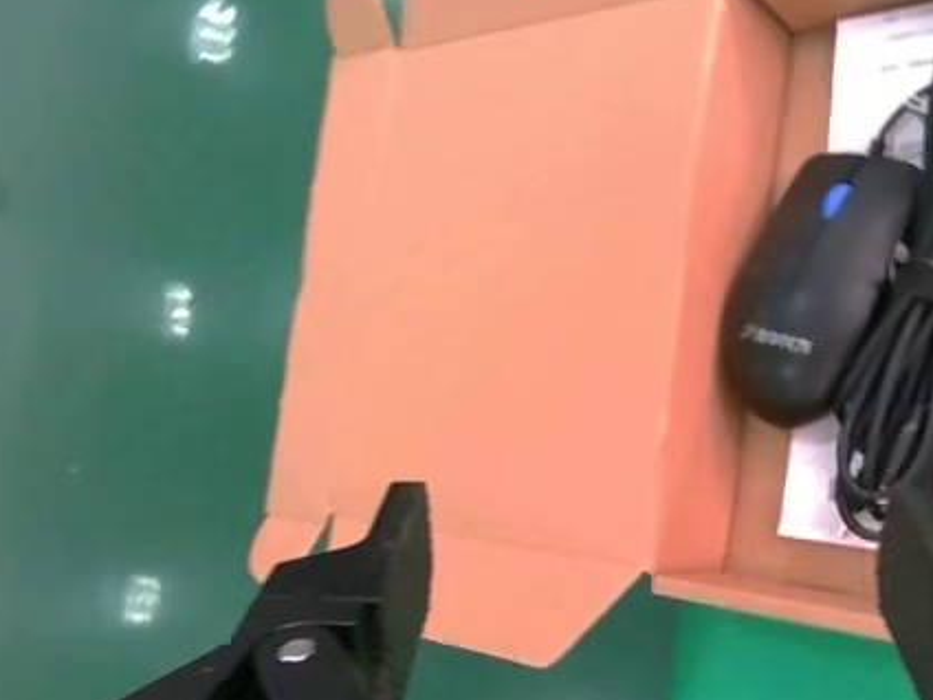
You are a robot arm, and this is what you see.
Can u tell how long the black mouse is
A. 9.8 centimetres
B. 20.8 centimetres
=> A.
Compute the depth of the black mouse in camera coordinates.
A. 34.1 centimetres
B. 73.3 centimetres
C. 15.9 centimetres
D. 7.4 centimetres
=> A.
